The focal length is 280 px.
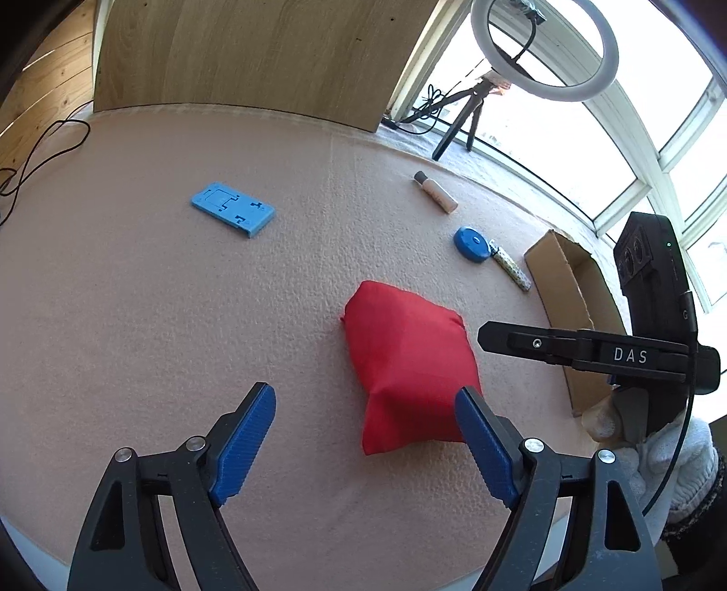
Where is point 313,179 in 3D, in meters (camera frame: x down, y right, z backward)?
(-0.143, -0.056, -0.279)

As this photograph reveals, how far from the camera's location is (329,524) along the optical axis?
0.135m

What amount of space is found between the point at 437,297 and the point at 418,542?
21.2cm

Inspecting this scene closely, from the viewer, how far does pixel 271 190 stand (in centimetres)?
24.9

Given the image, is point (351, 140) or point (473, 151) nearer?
point (351, 140)

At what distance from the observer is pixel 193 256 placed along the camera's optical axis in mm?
187

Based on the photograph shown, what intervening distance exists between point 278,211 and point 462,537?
0.321 meters

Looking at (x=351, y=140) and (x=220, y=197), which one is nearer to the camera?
(x=220, y=197)

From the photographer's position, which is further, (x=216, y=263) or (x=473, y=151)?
(x=473, y=151)

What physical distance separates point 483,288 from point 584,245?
608 mm

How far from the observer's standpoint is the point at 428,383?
0.493 ft

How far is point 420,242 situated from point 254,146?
23.2 centimetres

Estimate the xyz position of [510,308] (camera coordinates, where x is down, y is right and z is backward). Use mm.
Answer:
(-2, 172, -298)

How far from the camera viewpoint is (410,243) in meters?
0.283

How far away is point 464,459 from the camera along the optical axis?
18.7cm

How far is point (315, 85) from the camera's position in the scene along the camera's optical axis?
321 mm

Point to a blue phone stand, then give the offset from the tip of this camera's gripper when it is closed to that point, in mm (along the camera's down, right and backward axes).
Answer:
[233,215], offset (-116, -113, -80)

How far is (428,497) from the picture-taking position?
16.3cm

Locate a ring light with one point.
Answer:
(545, 50)

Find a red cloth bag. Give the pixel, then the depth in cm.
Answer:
(409,359), 15.6 cm

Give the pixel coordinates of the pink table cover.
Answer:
(136, 318)
